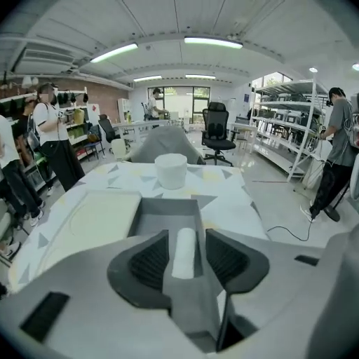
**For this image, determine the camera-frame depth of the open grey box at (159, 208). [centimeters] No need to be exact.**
~24 cm.

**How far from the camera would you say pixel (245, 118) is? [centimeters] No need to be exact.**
~485 cm.

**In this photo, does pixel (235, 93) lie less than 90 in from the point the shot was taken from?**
Nope.

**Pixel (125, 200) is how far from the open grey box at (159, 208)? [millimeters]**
~76 mm.

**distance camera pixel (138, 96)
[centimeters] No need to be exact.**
~445 cm.

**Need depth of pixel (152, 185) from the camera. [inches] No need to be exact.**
~14 in.

